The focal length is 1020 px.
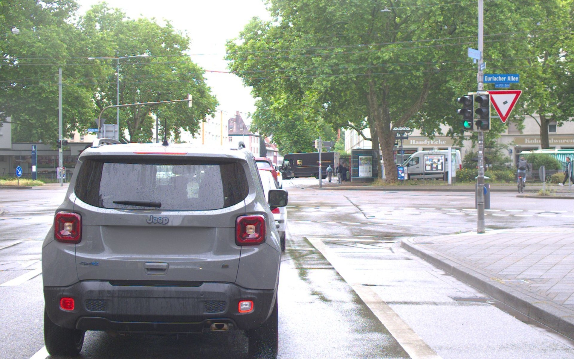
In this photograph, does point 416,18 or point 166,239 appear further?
point 416,18

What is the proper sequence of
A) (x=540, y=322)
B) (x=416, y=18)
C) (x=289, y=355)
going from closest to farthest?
1. (x=289, y=355)
2. (x=540, y=322)
3. (x=416, y=18)

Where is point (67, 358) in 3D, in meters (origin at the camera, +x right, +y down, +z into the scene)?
(-1.54, 1.29, 7.26)

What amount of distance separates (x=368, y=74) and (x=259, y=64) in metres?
11.1

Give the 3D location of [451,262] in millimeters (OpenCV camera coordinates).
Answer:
(2494, 1289, 15373)

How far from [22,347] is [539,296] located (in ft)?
18.9

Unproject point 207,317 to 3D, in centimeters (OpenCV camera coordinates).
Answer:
(-53, 96, 699)

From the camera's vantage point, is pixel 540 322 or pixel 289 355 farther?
pixel 540 322

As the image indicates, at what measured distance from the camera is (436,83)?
2750 inches

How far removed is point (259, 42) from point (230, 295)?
198ft

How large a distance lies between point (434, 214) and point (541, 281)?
17519mm

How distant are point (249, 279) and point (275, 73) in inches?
2513

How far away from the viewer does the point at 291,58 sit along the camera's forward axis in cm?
6637

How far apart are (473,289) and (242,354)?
21.5 feet

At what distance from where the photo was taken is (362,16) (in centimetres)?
6415

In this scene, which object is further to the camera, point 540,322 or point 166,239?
point 540,322

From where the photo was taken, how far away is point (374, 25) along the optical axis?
74.7 meters

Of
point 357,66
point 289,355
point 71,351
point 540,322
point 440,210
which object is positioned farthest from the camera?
point 357,66

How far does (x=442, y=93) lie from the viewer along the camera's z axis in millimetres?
77579

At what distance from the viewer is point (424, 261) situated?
1649 centimetres

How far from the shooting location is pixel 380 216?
1167 inches

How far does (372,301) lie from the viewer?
38.2 ft

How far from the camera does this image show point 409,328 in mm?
9850
